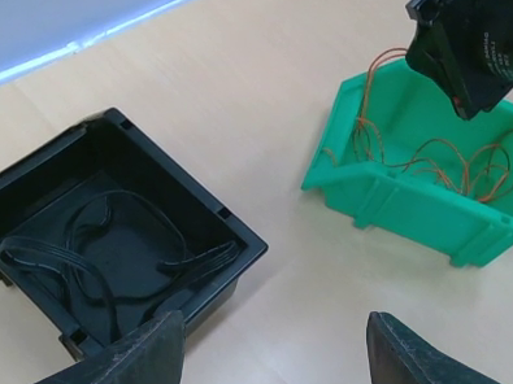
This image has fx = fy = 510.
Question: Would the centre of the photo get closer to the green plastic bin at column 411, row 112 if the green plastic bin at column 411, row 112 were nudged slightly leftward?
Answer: Yes

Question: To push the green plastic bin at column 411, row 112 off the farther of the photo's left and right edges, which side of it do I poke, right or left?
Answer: Right

